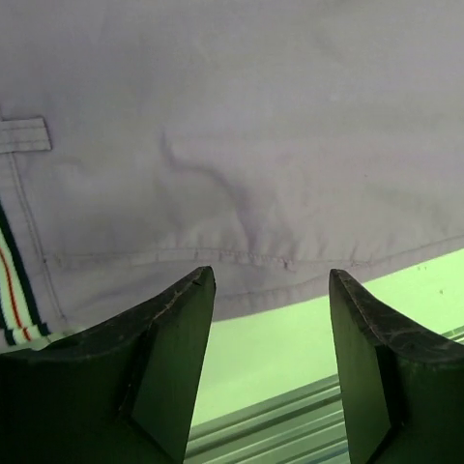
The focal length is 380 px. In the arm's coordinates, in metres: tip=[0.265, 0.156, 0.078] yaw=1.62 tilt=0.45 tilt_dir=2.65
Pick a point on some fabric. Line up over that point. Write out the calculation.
Fabric: pixel (276, 144)
Spot straight below the gripper: (246, 211)
Gap right in the picture ≈ 0.018 m
Gap up in the picture ≈ 0.035 m
Picture right, in the arm's axes = (cos(yaw), sin(yaw)) = (cos(1.62), sin(1.62)) = (-0.049, 0.999)
Picture up, in the arm's axes = (-sin(yaw), cos(yaw)) = (-0.999, -0.049)
Move = gap right · picture right + gap up · picture up = 0.018 · (-0.049, 0.999) + 0.035 · (-0.999, -0.049) = (-0.036, 0.016) m
New position = tip + move = (0.265, 0.156) + (-0.036, 0.016) = (0.229, 0.172) m
Length of the move = √((-0.036)² + 0.016²) = 0.039 m
Lined up before moving (within 0.02 m)? 0.039 ≥ 0.02, so no
